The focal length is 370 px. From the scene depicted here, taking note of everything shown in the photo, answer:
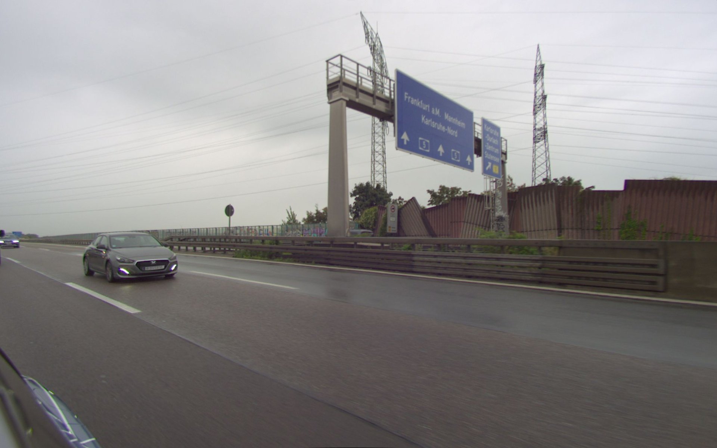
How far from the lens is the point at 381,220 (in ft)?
127

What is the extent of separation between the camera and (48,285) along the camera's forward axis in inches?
408

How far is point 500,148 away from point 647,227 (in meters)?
11.0

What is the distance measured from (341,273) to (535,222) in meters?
22.6

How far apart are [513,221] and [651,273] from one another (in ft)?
80.1

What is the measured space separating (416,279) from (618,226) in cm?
2240

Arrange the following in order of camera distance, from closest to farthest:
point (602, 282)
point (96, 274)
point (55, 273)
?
point (602, 282) → point (96, 274) → point (55, 273)

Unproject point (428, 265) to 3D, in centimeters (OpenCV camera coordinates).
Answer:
(240, 130, 1179)

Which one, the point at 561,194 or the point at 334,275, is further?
the point at 561,194

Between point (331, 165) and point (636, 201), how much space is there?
2214 cm

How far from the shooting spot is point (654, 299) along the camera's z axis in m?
7.69

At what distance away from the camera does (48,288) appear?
9890mm

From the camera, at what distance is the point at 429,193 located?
43.5 meters

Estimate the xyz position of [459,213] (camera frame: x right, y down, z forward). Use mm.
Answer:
(9981, -874, 35060)

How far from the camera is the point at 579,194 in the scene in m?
28.0

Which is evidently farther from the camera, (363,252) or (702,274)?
(363,252)

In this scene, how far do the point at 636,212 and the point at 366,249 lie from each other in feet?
71.5

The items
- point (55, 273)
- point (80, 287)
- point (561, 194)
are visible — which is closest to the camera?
point (80, 287)

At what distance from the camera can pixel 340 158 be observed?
16554 mm

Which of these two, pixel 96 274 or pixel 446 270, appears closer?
pixel 446 270

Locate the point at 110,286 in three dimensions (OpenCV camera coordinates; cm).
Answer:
(-650, 167, 999)

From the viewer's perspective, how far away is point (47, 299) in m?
8.23

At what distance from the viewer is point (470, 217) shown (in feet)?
111
